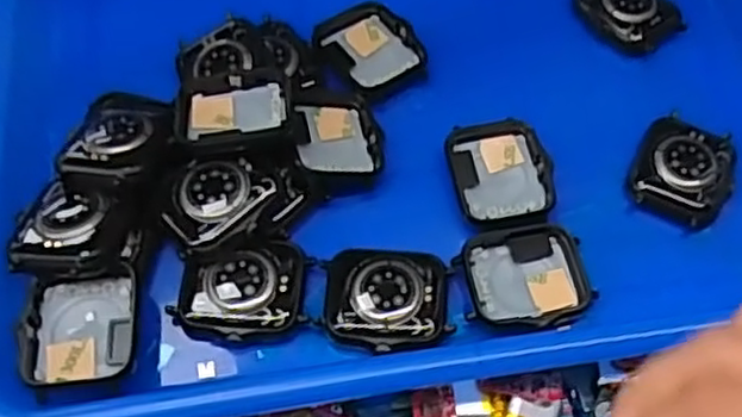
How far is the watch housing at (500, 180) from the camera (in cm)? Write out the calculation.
Endpoints: (449, 170), (552, 170)
True size ≈ 4.0 cm
Apparent size = 552 − 449 = 103 px
Focal length ≈ 830 px
Distance from the camera = focal length × true size / apparent size = 830 × 4.0 / 103 = 32.2 cm
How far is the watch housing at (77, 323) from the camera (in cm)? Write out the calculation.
Endpoints: (18, 331), (135, 331)
True size ≈ 3.8 cm
Apparent size = 135 − 18 = 117 px
Distance from the camera = focal length × true size / apparent size = 830 × 3.8 / 117 = 27.0 cm
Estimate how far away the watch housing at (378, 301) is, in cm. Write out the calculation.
Endpoints: (323, 302), (447, 302)
True size ≈ 4.3 cm
Apparent size = 447 − 323 = 124 px
Distance from the camera = focal length × true size / apparent size = 830 × 4.3 / 124 = 28.8 cm
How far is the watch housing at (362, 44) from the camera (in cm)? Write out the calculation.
Endpoints: (324, 63), (409, 22)
True size ≈ 4.0 cm
Apparent size = √((409 − 324)² + (63 − 22)²) = 94 px
Distance from the camera = focal length × true size / apparent size = 830 × 4.0 / 94 = 35.3 cm
